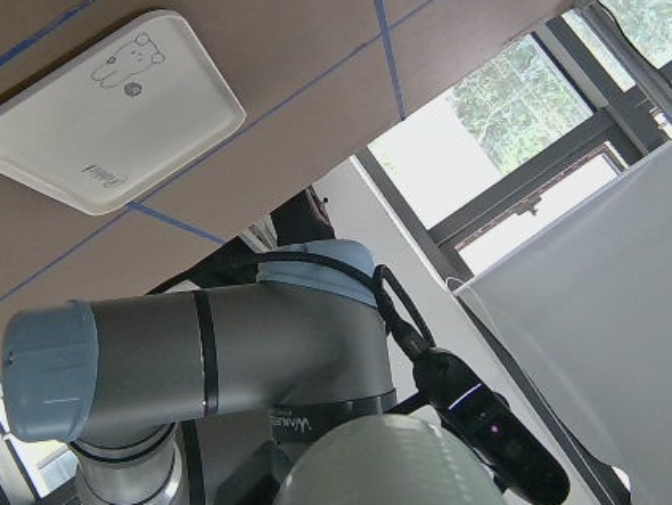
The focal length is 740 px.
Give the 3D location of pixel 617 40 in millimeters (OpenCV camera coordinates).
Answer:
(494, -372, 1272)

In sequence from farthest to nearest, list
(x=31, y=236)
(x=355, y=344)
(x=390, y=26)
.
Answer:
(x=390, y=26) > (x=31, y=236) > (x=355, y=344)

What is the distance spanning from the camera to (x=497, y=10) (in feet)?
3.63

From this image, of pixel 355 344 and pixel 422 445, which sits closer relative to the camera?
pixel 422 445

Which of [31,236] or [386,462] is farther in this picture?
[31,236]

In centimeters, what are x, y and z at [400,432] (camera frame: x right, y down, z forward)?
(2.1, 5.9, 24.6)

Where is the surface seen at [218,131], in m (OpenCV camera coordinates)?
(-0.144, -0.149, 0.902)

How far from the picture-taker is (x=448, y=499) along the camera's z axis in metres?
0.21

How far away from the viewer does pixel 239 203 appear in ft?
3.91

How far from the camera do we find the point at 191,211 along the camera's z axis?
1.10 m

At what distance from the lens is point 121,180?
0.87 metres

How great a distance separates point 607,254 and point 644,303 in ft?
0.65

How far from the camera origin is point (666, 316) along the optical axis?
7.944ft

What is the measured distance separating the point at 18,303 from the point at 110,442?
576 mm

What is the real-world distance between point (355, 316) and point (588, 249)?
2.20 m

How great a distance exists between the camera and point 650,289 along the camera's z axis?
7.997 feet

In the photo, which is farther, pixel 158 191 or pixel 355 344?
pixel 158 191

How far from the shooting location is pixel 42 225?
86.0 centimetres

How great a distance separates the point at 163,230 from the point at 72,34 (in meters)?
0.53

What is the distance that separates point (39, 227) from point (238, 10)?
0.36 m

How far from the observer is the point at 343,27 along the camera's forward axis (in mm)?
858

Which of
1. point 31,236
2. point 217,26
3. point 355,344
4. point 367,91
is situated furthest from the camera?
point 367,91

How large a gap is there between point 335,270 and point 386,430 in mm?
235
